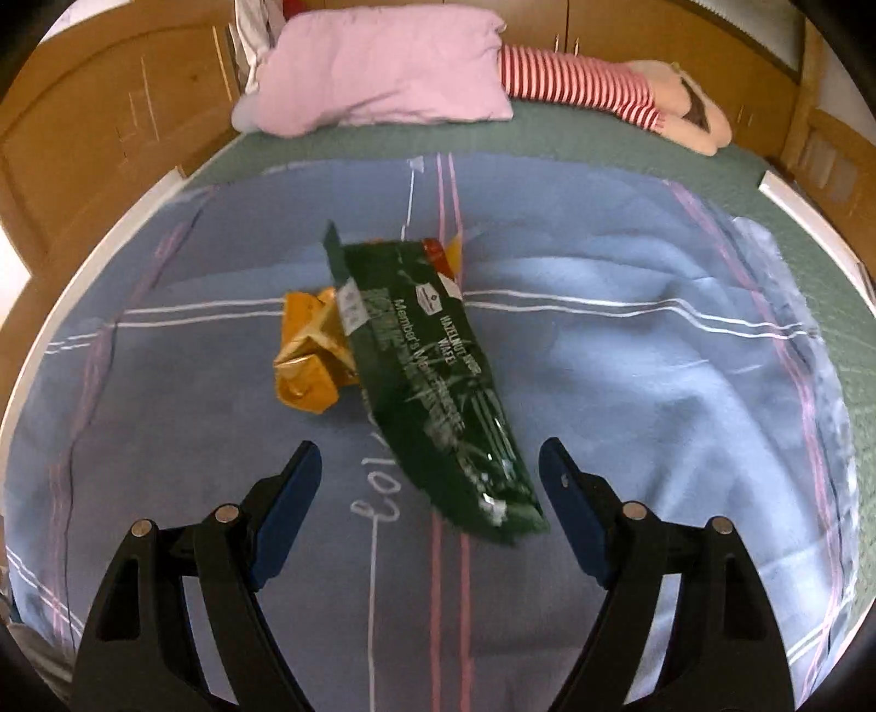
**Question:** What's the distance to the blue blanket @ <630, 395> from the camera position?
**Answer:** Approx. 182 millimetres.

**Question:** Can I get the width of the long dark green wafer wrapper @ <433, 378>?
**Answer:** Approx. 45 millimetres.

**Question:** What's the depth of the green mattress cover in this frame?
**Answer:** Approx. 436 millimetres.

**Question:** Estimate the distance between the camera and the pink pillow.
**Answer:** Approx. 440 millimetres.

**Question:** Estimate how far from the lens the crumpled orange wrapper @ <310, 356> is.
**Answer:** Approx. 147 millimetres.

